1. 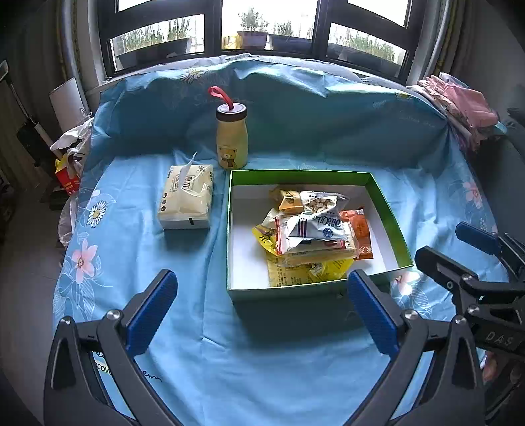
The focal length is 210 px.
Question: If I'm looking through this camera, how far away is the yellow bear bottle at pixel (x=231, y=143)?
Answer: 39.3 centimetres

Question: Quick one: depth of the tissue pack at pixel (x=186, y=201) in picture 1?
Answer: 31.0 centimetres

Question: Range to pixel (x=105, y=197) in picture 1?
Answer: 36.9 centimetres

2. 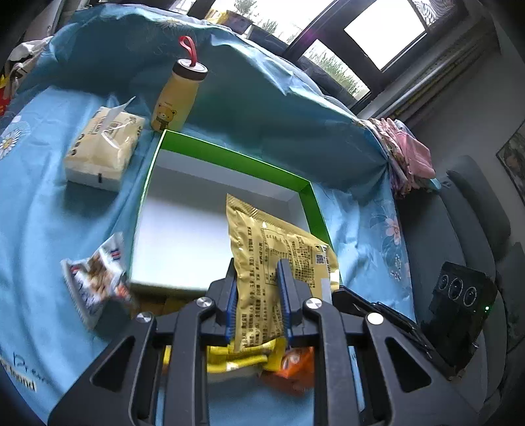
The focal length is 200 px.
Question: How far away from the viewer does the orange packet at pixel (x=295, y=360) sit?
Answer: 19.9 centimetres

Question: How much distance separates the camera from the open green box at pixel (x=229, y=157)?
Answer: 29.4 centimetres

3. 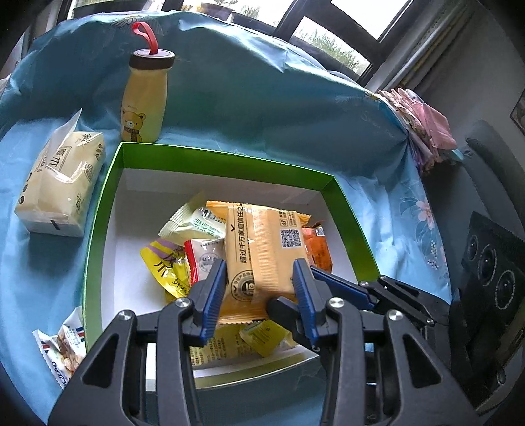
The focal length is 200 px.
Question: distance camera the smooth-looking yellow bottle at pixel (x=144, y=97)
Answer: 19.4 centimetres

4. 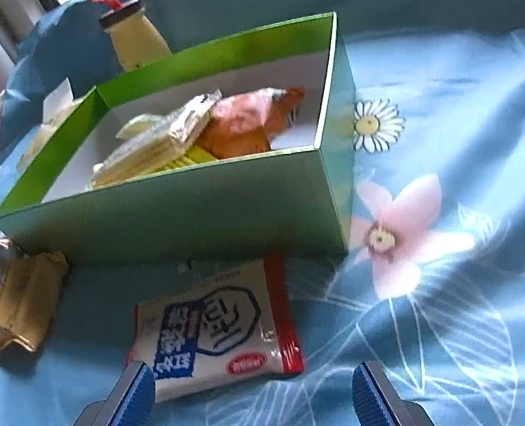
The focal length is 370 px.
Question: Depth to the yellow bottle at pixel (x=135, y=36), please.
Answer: 42.9 centimetres

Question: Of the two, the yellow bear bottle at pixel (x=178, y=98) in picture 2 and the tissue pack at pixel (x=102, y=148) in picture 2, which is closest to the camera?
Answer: The tissue pack

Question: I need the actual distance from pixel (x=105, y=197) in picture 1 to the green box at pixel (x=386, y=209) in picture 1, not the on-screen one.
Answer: 58.5 centimetres

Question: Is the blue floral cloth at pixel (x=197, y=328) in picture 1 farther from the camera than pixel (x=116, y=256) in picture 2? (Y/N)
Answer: Y

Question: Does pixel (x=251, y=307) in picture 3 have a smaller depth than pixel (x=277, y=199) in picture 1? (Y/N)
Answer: Y

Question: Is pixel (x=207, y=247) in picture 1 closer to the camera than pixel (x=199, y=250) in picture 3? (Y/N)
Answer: N

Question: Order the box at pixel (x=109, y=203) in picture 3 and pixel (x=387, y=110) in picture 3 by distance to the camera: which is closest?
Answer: The box at pixel (x=109, y=203) in picture 3

